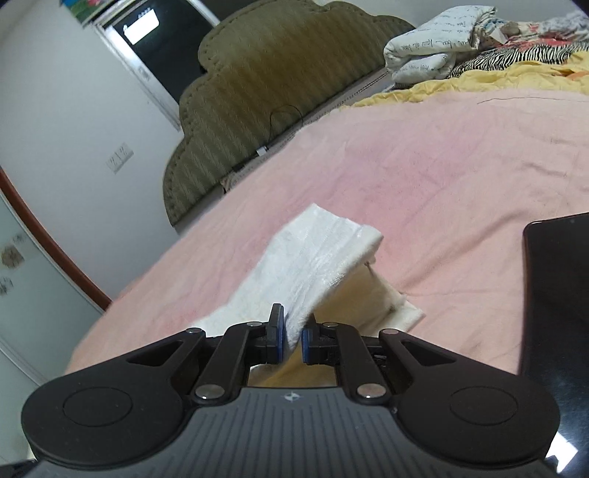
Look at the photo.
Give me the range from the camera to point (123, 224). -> ~1.432 m.
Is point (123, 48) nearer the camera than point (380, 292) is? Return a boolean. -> False
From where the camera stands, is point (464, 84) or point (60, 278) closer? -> Point (464, 84).
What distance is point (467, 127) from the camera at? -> ~0.244 m.
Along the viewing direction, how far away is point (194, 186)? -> ~1.429 m.
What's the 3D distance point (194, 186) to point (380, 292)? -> ~1.467 m.
